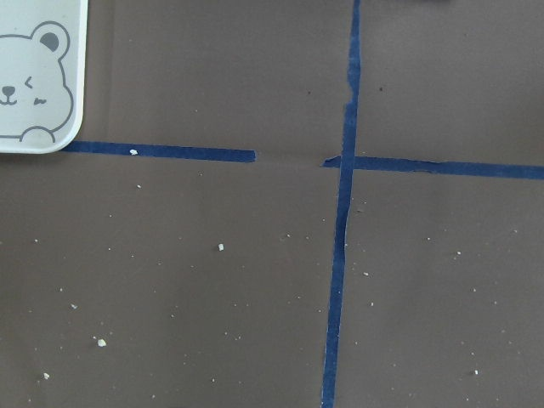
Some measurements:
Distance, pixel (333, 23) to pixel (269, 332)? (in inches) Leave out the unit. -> 9.7
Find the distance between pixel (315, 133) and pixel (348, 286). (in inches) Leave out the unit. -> 4.8
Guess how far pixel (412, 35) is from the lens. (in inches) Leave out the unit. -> 11.7
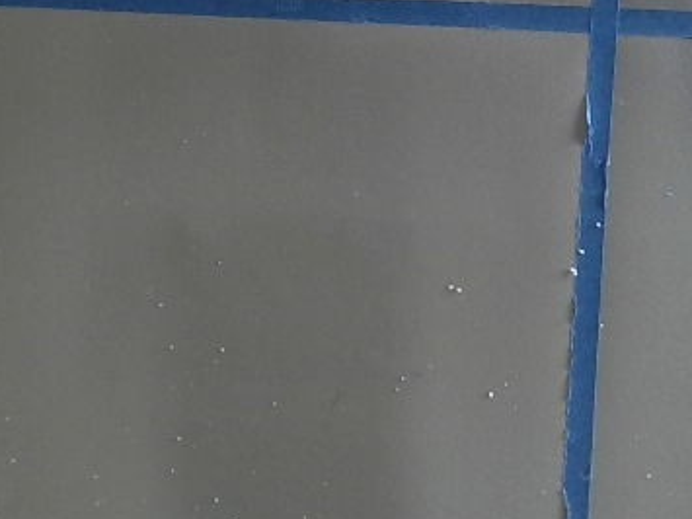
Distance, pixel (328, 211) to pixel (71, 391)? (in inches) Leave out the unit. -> 4.9
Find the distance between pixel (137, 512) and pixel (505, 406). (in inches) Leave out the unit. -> 5.9
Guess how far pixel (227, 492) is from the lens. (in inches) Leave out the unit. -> 14.2
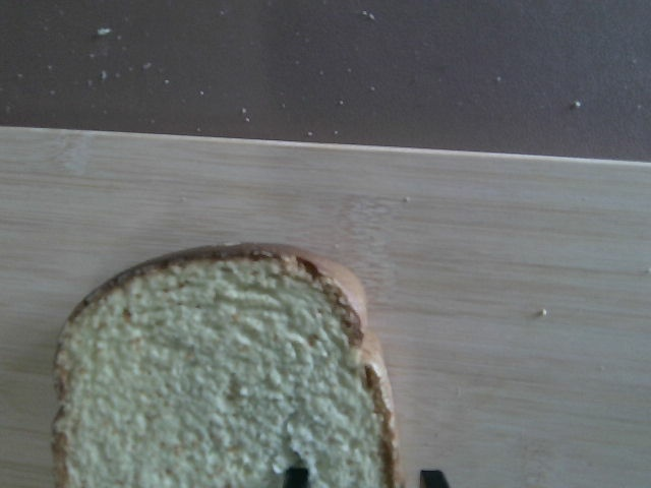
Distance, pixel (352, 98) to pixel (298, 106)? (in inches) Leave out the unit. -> 0.8
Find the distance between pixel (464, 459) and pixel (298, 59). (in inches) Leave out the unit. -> 6.0
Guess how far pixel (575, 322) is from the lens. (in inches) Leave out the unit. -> 6.0
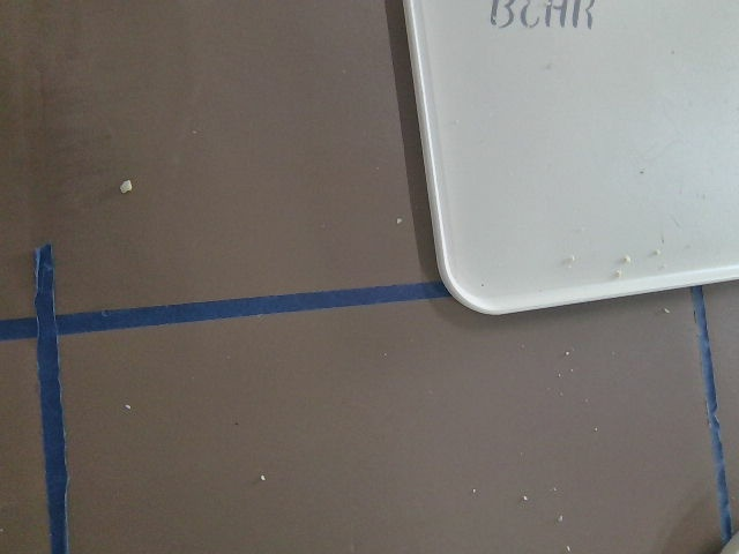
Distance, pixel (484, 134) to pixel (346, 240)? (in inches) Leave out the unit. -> 4.4
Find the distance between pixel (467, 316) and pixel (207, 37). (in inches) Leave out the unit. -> 8.4
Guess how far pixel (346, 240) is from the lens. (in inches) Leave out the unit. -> 11.9
